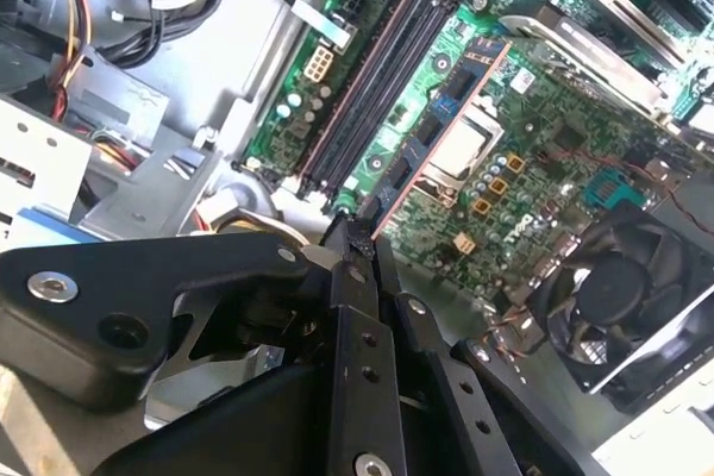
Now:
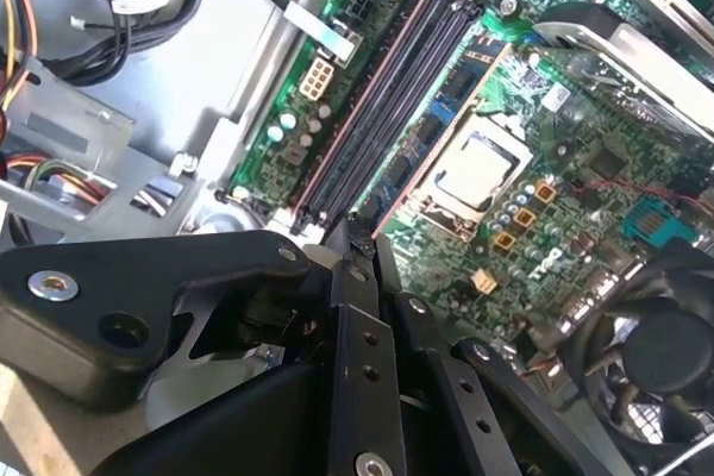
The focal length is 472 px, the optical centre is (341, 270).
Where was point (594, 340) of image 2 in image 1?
[556, 289]
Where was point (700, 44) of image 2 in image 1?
[641, 36]
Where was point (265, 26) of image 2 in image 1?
[275, 19]
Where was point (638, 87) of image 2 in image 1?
[579, 68]
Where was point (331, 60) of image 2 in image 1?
[331, 47]
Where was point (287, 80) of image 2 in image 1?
[293, 65]
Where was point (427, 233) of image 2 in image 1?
[414, 200]
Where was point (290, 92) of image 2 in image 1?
[296, 75]
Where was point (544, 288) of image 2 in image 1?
[518, 251]
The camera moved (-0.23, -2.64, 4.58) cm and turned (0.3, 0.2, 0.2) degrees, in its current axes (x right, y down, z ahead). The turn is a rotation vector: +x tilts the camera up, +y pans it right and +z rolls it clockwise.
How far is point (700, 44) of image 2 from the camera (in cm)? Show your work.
In image 1: (641, 36)
Lens distortion: small
With the camera's turn undone = (641, 36) rotated by (-0.3, -0.2, -0.2) degrees = (637, 39)
Disparity in x = 637 - 700 = -63 px
Pixels from centre = 637 - 341 = 296 px
Depth = (focal length × move right - pixels from centre × move ahead) / disparity = (472 × (-0.23) - 296 × 4.58) / (-63) = (-108.56 - 1355.68) / (-63) = -1464.24 / (-63) = 23.2 cm
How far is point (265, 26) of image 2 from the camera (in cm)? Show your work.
In image 1: (275, 19)
Lens distortion: small
With the camera's turn undone = (275, 19) rotated by (-0.3, -0.2, -0.2) degrees = (273, 22)
Disparity in x = 273 - 265 = 8 px, too small to triangulate
Estimated depth ≈ 25.1 cm
